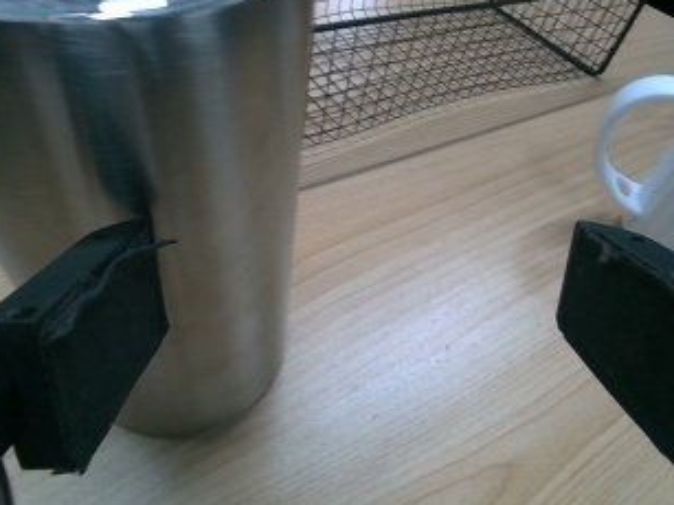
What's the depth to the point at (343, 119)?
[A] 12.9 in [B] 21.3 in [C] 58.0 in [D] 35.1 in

A

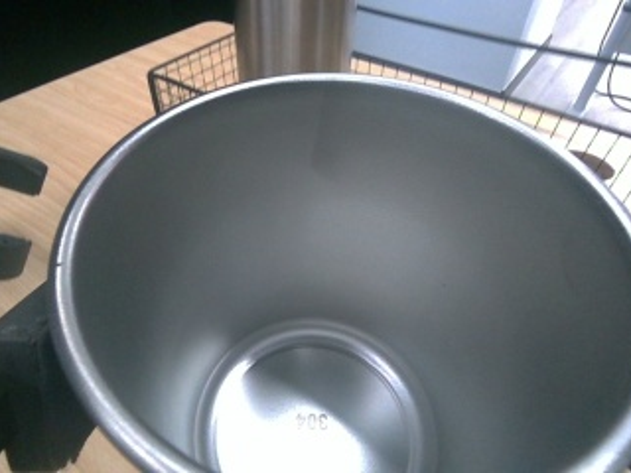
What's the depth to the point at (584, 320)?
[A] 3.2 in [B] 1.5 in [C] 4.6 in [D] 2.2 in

A

